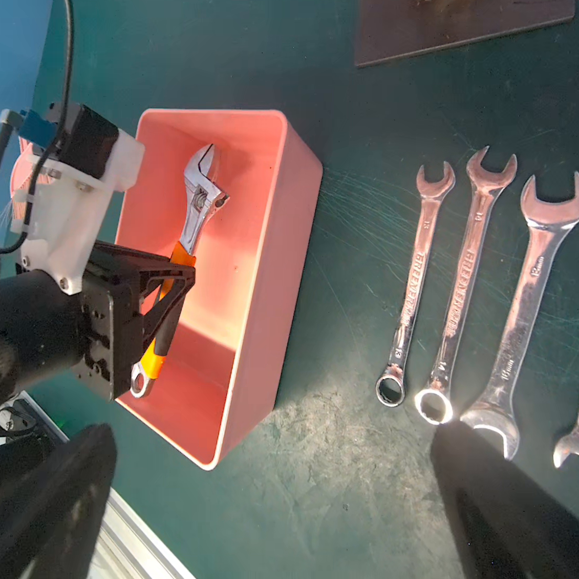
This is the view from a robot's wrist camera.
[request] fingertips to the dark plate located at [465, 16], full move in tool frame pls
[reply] 14.1 cm right, 12.0 cm up, 24.0 cm forward
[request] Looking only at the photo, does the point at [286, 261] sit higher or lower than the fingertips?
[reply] higher
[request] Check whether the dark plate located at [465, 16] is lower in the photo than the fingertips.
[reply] no
